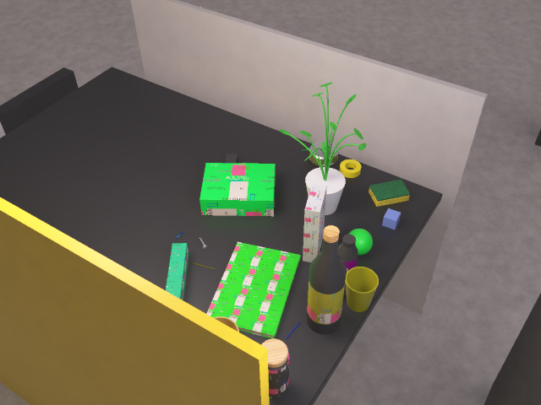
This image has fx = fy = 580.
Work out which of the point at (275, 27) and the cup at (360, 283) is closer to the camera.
The cup at (360, 283)
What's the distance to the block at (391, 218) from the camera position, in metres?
Roughly 1.5 metres
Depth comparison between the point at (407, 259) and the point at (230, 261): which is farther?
The point at (407, 259)
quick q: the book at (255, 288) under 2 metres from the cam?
Yes
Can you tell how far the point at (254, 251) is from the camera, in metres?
Roughly 1.4 metres
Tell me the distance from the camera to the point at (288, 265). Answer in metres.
Roughly 1.4 metres
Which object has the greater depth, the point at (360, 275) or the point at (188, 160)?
The point at (188, 160)
